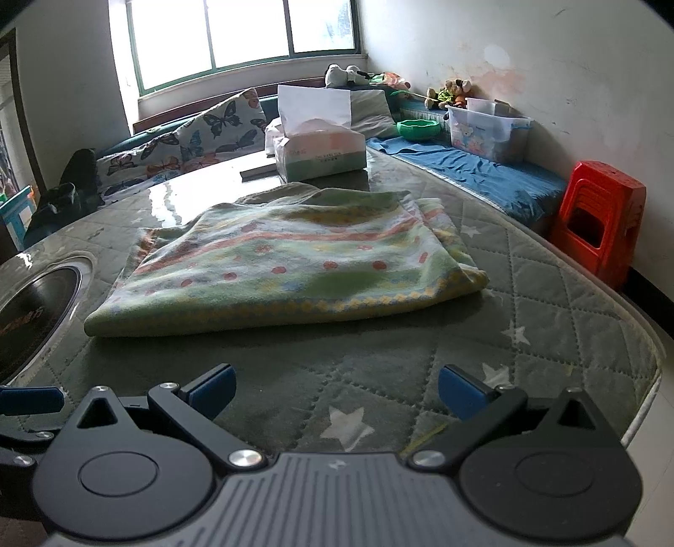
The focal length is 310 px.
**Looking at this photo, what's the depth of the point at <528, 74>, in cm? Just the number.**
111.2

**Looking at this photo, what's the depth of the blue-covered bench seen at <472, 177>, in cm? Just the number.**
119.6

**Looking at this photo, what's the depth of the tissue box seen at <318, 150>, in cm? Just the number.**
39.7

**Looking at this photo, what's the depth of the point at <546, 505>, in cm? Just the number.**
3.5

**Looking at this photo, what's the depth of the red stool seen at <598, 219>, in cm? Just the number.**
86.2

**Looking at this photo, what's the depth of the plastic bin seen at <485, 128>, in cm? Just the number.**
131.1

